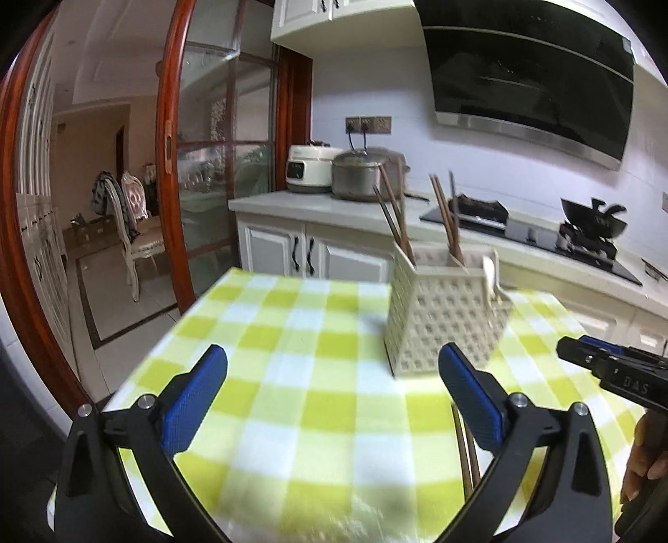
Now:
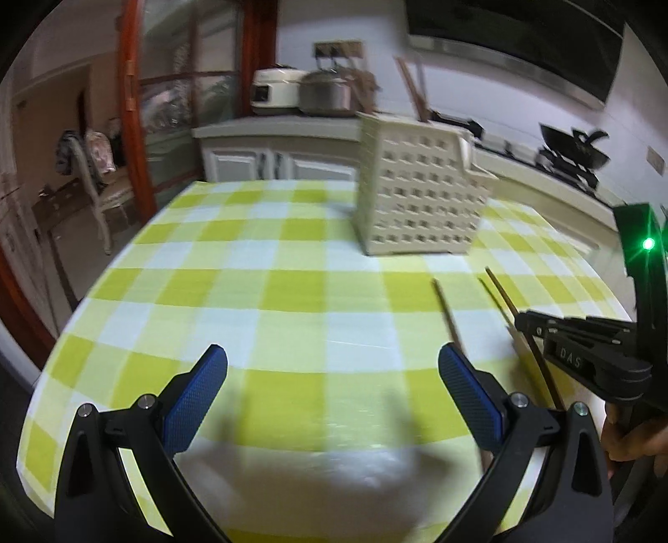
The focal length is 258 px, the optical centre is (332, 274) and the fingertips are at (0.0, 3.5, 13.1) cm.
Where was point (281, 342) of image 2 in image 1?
[316, 458]
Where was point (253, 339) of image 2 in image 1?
[292, 454]
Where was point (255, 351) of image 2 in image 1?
[294, 464]
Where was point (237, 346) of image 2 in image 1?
[279, 459]
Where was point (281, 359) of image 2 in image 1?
[316, 473]
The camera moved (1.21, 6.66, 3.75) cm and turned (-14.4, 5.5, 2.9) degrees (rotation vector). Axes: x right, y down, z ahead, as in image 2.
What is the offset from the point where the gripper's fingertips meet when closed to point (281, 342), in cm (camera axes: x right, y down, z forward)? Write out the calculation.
In image 1: (316, 458)
Lens distortion: too large to triangulate
Depth by eye ≈ 19.3 cm
Right of the camera ≈ -4.0 cm
Down from the camera ≈ 5.2 cm
From the fingertips = (right, down, depth) − fingertips = (-4.0, 5.2, 19.3) − (0.0, 3.5, 13.1) = (-4.0, 1.7, 6.2) cm
Would the fingertips close on that exact spot? no
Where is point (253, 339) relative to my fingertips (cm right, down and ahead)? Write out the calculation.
In image 1: (292, 454)
Lens distortion: too large to triangulate
Depth by eye ≈ 19.4 cm
Right of the camera ≈ -6.3 cm
Down from the camera ≈ 5.1 cm
From the fingertips = (right, down, depth) − fingertips = (-6.3, 5.1, 19.4) − (0.0, 3.5, 13.1) = (-6.3, 1.6, 6.3) cm
Would the fingertips close on that exact spot? no
